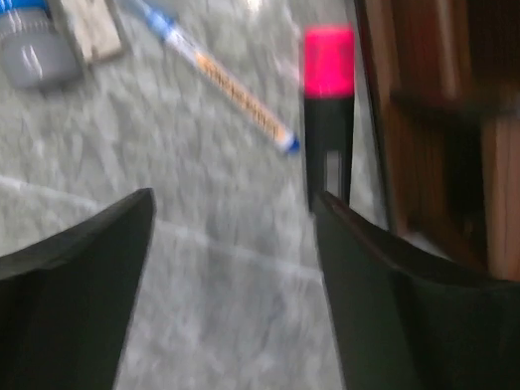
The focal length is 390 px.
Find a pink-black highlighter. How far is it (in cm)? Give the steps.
Pixel: (327, 101)
Edges: (303, 118), (353, 118)
Span in pixels = 353 - 303 = 50 px
True span ≈ 2.7 cm
Depth = focal length × true span / span in pixels = 390 × 2.7 / 50 = 21.1 cm
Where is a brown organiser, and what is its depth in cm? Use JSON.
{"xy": [417, 43], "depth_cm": 18.0}
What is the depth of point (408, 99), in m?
0.192
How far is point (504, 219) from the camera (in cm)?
15.0
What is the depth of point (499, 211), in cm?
14.9
